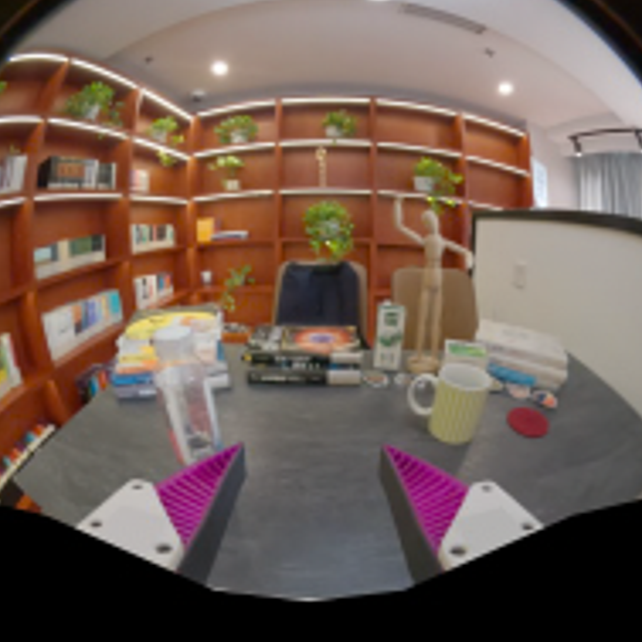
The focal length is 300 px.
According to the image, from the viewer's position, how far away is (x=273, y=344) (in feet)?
2.007

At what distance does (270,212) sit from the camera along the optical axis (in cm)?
256.8

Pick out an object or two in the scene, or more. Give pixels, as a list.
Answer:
- clear plastic cup [191,399]

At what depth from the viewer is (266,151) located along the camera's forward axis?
7.713ft

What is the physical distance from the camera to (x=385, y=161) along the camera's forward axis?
228.0 cm

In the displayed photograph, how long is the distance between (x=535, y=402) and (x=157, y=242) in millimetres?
2681

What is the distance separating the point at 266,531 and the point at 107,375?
180.3 centimetres

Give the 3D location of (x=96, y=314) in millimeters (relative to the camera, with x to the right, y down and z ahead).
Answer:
(-1496, -61, 1567)

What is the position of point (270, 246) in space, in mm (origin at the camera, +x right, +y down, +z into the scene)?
(-469, -697, 2675)

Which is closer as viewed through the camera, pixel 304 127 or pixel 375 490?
pixel 375 490

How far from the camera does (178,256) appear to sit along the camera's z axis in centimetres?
261.8

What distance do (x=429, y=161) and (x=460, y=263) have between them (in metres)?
0.917

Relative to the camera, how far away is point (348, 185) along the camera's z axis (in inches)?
93.75

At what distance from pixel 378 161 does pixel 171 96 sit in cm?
199.1

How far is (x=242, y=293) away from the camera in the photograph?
2.796m

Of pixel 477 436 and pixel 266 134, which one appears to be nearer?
pixel 477 436

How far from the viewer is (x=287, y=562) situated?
0.205m

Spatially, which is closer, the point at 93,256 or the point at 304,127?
the point at 93,256
